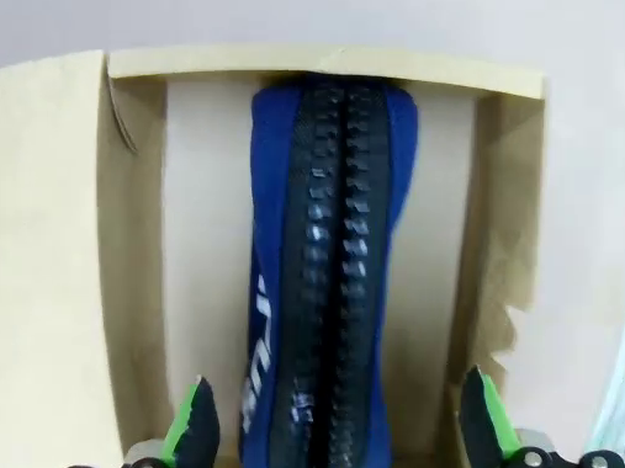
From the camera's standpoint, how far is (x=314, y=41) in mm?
243

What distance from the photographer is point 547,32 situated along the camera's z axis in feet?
0.797

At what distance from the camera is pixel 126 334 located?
7.86 inches

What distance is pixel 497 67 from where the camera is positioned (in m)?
0.159

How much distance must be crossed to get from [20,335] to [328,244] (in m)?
0.155

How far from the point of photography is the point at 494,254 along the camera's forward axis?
0.683 feet

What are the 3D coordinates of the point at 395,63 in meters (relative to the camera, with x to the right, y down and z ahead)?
(0.031, -0.064, 0.159)

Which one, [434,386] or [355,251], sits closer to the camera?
[355,251]

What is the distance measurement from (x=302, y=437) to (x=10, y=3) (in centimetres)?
32.6

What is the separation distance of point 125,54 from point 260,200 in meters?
0.081

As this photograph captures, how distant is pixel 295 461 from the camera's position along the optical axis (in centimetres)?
17.2

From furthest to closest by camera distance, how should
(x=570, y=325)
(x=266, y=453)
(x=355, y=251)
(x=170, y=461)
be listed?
(x=570, y=325) > (x=266, y=453) > (x=355, y=251) > (x=170, y=461)

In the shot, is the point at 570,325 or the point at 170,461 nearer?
the point at 170,461

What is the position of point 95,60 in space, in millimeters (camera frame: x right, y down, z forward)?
(-88, -71, 158)

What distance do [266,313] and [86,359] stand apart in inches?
3.39

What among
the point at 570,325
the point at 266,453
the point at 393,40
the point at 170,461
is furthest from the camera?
the point at 570,325

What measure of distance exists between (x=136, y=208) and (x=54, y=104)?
0.227 feet

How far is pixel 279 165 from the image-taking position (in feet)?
0.527

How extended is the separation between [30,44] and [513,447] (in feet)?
1.076

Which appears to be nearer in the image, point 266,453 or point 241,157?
point 266,453

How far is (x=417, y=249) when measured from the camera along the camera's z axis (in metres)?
0.265

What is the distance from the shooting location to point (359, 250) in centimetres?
15.7

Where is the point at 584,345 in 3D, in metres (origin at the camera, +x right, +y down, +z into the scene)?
(0.200, 0.080, 0.279)
